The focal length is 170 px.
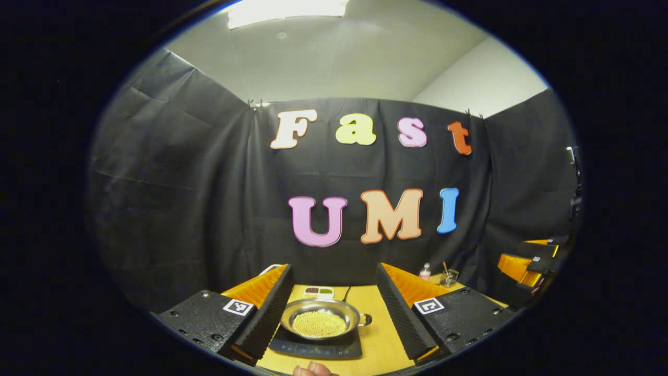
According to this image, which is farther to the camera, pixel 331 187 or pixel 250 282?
pixel 331 187

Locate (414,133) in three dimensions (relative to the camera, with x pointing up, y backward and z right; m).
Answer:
(0.385, -0.853, 0.473)

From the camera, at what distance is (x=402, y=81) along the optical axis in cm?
123.5

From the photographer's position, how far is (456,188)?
2.675 feet

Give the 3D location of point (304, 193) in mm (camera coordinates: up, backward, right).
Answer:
(-13, -877, -157)

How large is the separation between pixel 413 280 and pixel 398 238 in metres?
0.817

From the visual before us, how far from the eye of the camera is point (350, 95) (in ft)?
4.778

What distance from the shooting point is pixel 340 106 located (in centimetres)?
93.1

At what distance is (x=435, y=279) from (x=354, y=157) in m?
0.967

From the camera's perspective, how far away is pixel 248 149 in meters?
0.941

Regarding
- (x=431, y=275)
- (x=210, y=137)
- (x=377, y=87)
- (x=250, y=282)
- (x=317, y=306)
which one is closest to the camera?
(x=250, y=282)

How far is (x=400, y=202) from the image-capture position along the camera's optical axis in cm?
82.6

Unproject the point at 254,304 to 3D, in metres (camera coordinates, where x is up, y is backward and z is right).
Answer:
(-0.075, -0.068, -0.047)

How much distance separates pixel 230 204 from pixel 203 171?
0.879ft

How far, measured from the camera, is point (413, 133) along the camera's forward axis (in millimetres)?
853

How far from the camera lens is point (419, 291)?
80mm

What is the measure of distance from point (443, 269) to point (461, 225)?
341 millimetres

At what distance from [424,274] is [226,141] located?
136.9cm

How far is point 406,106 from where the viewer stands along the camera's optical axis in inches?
34.68

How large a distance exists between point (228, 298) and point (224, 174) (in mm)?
927

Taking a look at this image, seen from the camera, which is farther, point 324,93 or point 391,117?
point 324,93

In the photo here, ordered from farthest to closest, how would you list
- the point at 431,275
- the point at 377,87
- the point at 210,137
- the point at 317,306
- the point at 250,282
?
the point at 377,87, the point at 431,275, the point at 210,137, the point at 317,306, the point at 250,282
